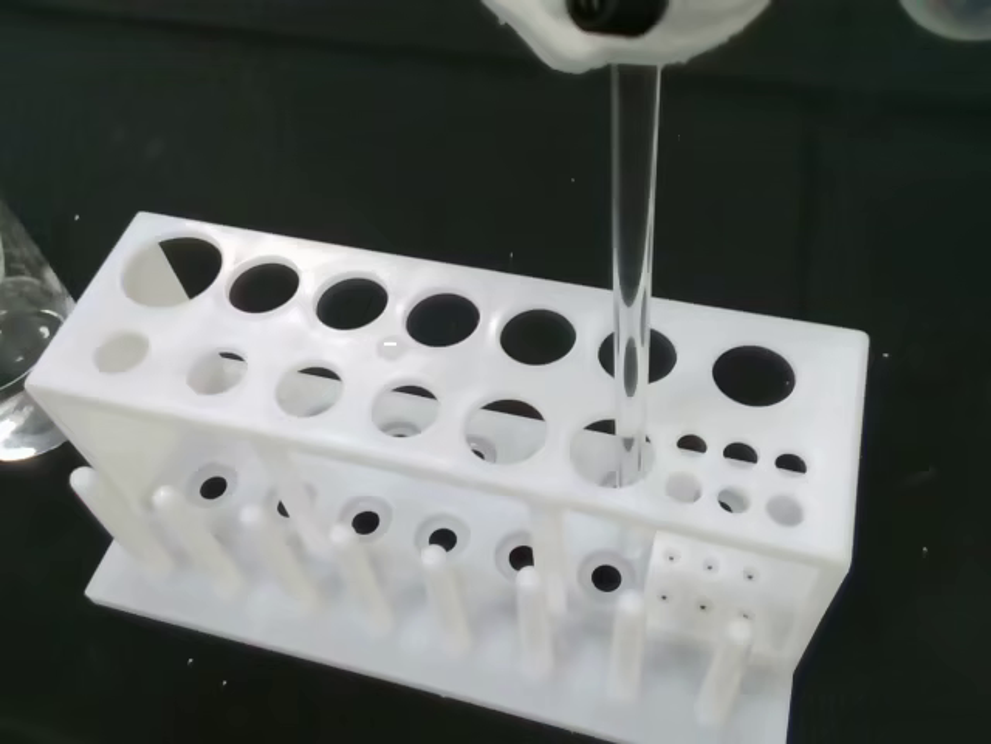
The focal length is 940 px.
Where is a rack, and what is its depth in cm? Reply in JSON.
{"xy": [465, 467], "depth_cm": 24.1}
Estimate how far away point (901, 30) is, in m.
0.473
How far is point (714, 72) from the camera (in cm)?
46.5
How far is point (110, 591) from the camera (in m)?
0.325
